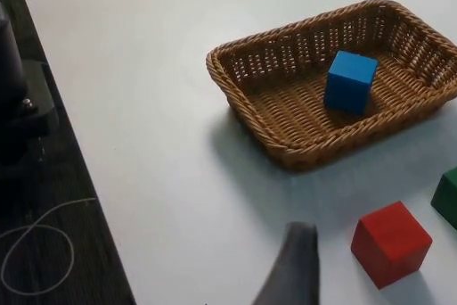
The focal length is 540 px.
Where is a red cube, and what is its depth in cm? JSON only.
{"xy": [391, 242], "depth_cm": 48.5}
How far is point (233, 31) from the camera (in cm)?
78.0
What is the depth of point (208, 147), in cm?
61.3
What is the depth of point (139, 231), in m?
0.526
